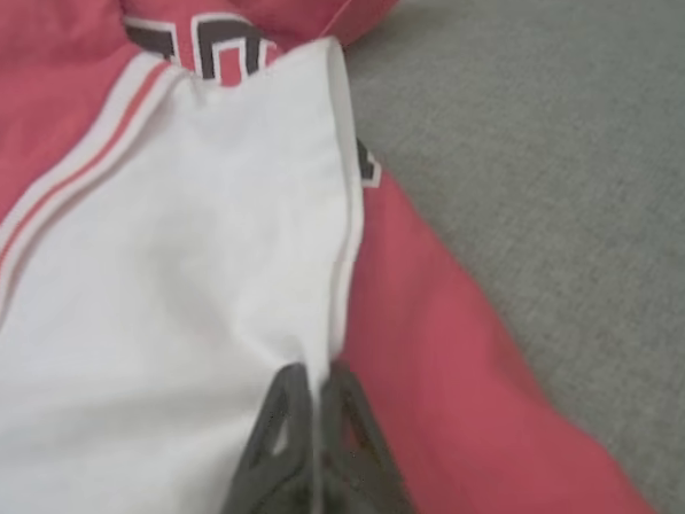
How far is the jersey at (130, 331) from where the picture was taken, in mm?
117 millimetres
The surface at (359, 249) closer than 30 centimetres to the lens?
yes
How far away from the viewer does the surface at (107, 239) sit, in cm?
13.8 centimetres
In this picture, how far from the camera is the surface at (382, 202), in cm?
13.9 centimetres
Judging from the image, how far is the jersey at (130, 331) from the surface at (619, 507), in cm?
9.9 centimetres
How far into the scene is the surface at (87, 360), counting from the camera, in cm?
11.5 centimetres
